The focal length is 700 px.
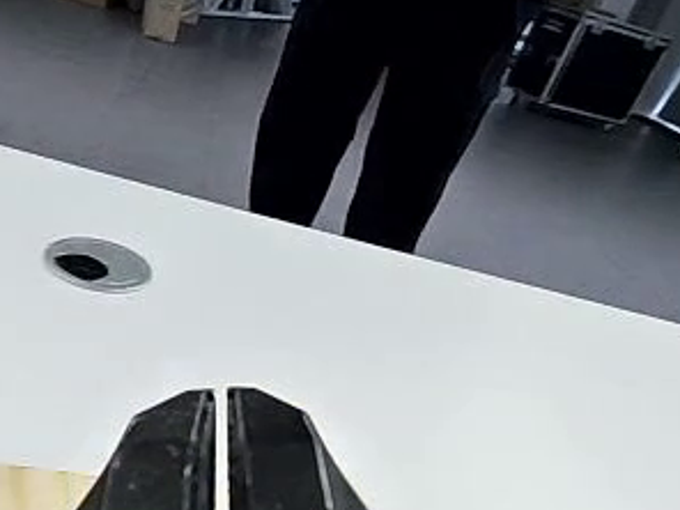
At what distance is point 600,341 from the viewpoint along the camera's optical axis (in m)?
0.491

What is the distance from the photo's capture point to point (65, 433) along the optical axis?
0.239 metres

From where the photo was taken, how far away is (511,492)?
12.16 inches

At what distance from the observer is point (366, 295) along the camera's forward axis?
44.1 cm

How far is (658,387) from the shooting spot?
0.457m

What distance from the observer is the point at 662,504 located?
34.2cm

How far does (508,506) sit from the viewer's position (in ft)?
0.982

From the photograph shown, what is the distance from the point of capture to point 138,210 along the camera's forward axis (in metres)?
0.441

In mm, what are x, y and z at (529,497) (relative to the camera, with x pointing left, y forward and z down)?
(-83, 310, 107)

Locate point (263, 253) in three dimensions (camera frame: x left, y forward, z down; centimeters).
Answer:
(4.9, 44.2, -0.1)

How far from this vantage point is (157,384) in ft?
0.945

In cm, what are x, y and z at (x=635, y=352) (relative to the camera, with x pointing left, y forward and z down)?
(-19.1, 49.3, 6.7)
